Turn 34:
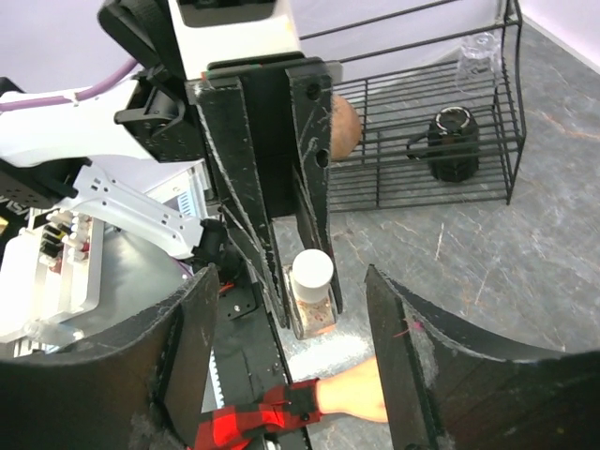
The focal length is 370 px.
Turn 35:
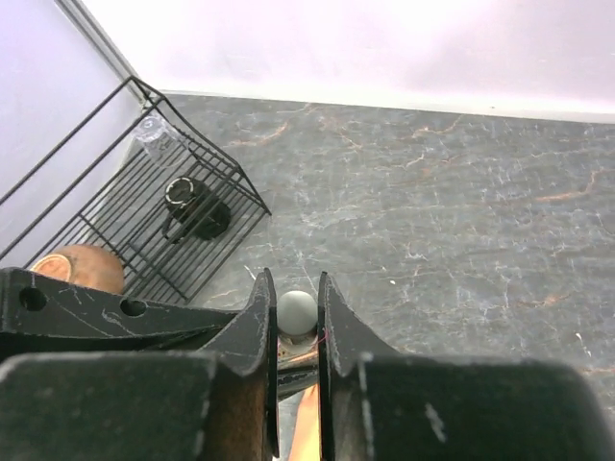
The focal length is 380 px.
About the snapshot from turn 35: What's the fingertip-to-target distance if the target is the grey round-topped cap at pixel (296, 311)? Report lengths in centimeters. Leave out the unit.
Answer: 1.7
